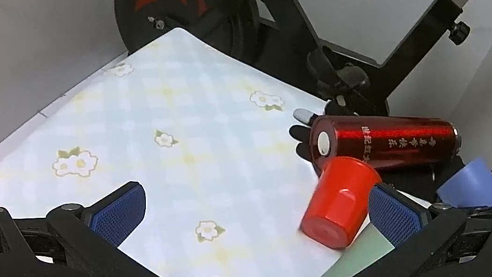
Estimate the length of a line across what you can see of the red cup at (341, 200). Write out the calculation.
True size ≈ 8.6 cm
Endpoints: (322, 245), (359, 160)
Apparent size = √((359 − 322)² + (245 − 160)²) = 93 px
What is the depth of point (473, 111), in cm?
90.0
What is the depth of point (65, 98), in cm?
102.4
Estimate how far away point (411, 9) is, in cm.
96.1
